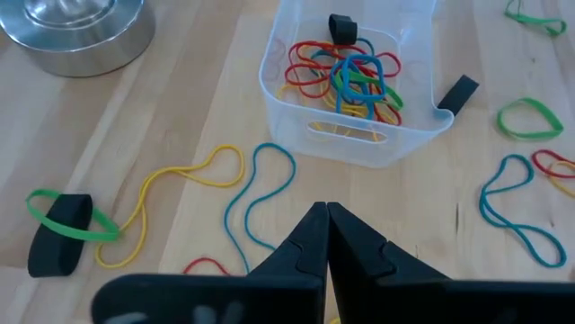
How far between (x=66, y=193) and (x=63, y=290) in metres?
0.076

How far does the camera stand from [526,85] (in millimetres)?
323

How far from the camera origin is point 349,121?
19.5cm

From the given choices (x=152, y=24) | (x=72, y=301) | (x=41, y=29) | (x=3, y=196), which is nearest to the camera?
(x=72, y=301)

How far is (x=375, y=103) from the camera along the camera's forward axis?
288 millimetres

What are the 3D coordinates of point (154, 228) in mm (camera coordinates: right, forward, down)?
(-108, 231, 50)

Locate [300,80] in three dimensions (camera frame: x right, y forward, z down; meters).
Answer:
(0.011, 0.297, -0.086)

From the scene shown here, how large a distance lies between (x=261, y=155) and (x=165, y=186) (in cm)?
8.6

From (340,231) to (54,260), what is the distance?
221 millimetres

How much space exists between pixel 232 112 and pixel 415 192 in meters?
0.185

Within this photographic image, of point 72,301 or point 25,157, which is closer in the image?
point 72,301

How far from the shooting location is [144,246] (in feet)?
0.738

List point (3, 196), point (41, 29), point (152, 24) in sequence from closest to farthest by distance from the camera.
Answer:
point (3, 196), point (41, 29), point (152, 24)

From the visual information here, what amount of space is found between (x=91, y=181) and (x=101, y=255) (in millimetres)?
63

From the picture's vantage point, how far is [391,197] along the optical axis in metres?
0.257

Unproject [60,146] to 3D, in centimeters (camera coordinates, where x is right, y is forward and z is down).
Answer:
(-20.1, 25.2, -1.7)

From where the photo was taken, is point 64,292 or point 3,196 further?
point 3,196

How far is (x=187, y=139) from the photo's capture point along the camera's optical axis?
265 mm

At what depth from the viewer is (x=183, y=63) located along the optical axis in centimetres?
29.8

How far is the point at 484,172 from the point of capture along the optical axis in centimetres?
27.5

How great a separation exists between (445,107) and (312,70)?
0.137 metres

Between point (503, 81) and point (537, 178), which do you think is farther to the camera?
point (503, 81)

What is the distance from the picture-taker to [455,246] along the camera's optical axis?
0.801 ft
